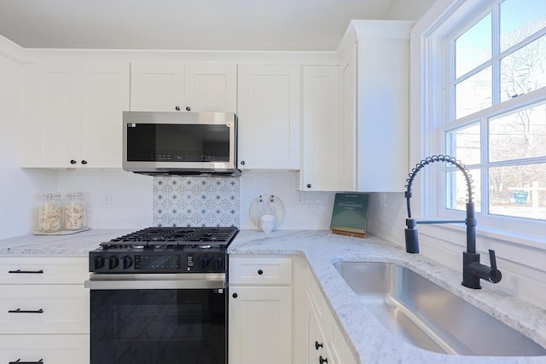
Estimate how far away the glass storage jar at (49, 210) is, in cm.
200.4
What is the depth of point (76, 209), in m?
2.096
